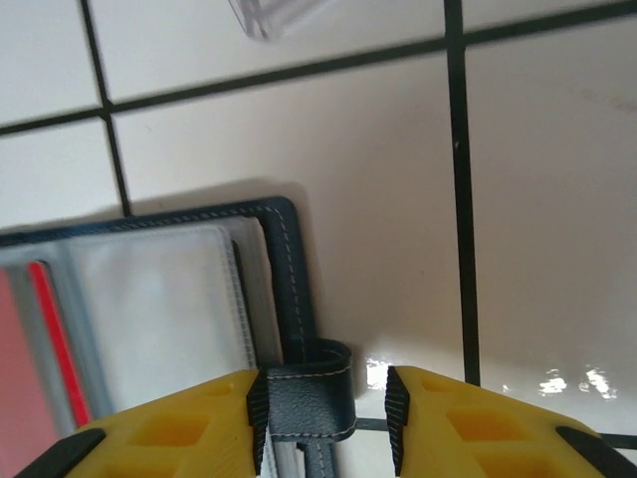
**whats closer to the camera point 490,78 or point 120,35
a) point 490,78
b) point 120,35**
a) point 490,78

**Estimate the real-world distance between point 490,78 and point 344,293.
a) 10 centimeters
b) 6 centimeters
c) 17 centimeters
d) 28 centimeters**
b) 6 centimeters

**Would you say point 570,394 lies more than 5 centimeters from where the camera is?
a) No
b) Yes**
b) Yes

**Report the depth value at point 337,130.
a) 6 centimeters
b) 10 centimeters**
b) 10 centimeters

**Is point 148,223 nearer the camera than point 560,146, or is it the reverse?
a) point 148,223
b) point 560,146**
b) point 560,146

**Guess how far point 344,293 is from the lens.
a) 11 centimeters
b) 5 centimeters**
a) 11 centimeters

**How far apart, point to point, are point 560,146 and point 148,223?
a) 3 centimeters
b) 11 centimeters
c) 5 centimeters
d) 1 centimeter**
b) 11 centimeters

